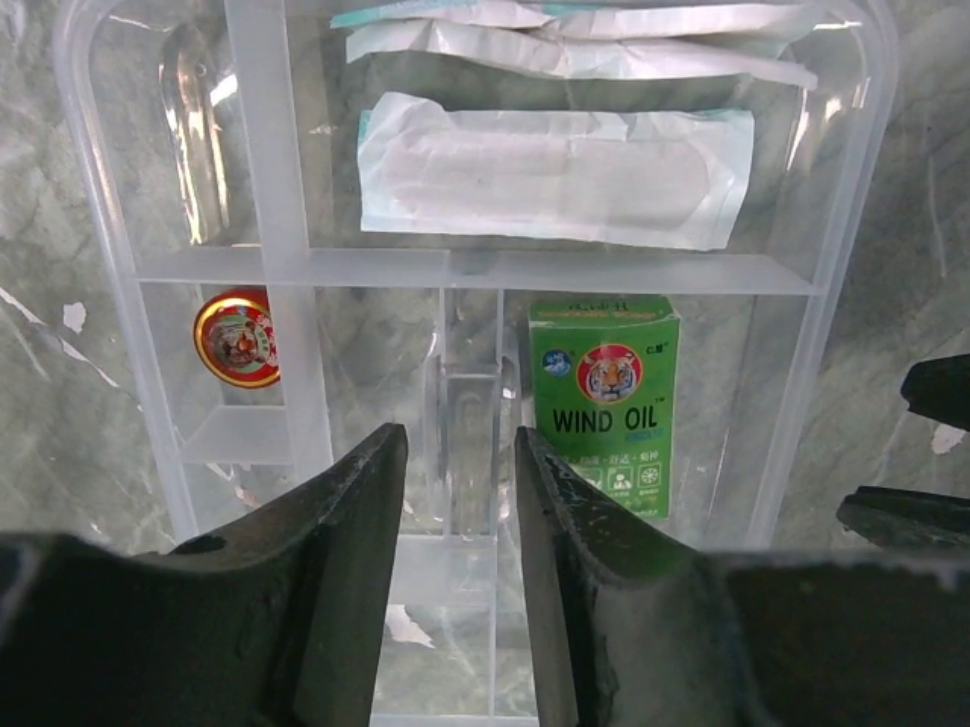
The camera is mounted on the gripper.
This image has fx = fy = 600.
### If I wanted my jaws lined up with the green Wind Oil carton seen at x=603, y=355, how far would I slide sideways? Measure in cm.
Right 2.6 cm

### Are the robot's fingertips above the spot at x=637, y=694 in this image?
Yes

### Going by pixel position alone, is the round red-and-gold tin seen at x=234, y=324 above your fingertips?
Yes

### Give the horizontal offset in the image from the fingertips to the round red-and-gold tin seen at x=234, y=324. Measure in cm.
Left 6.5 cm

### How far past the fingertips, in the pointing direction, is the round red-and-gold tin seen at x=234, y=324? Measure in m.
Approximately 0.022 m

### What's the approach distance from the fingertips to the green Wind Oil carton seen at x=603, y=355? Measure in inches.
Approximately 0.3 in

